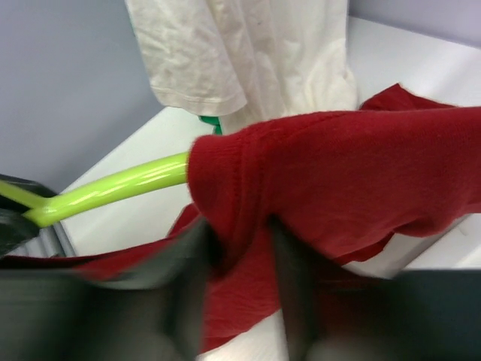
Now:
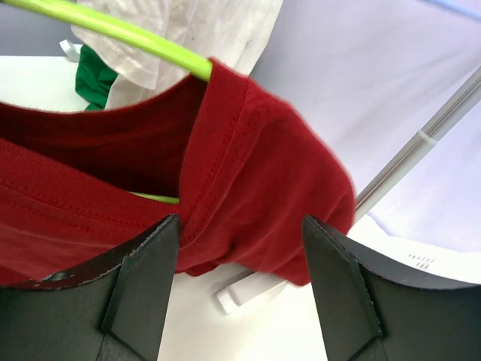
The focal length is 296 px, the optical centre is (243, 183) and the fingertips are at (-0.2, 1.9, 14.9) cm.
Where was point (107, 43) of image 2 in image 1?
[185, 98]
